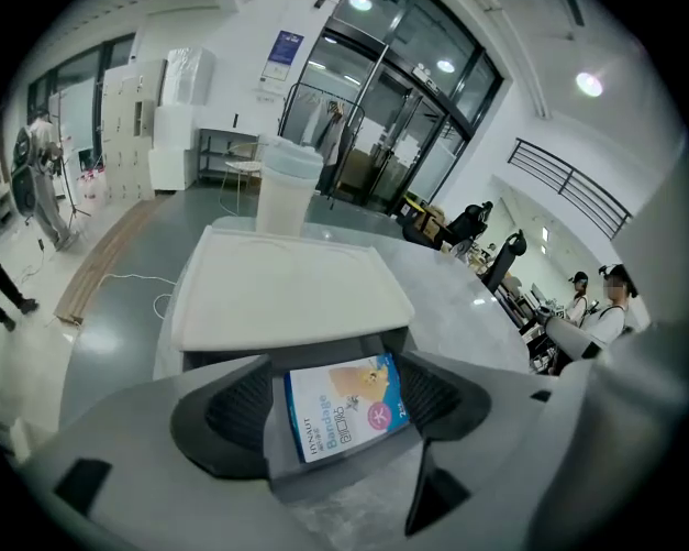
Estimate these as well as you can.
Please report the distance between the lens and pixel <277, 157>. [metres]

Depth: 0.171 m.

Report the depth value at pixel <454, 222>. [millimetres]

Close to 1748 mm.

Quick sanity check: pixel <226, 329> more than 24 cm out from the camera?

No.

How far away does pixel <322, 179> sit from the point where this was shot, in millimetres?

I'd estimate 2516 mm.

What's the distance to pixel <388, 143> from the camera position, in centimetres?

234.1 cm from the camera.

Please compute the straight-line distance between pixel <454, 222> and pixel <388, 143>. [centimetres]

Around 179.7 cm.

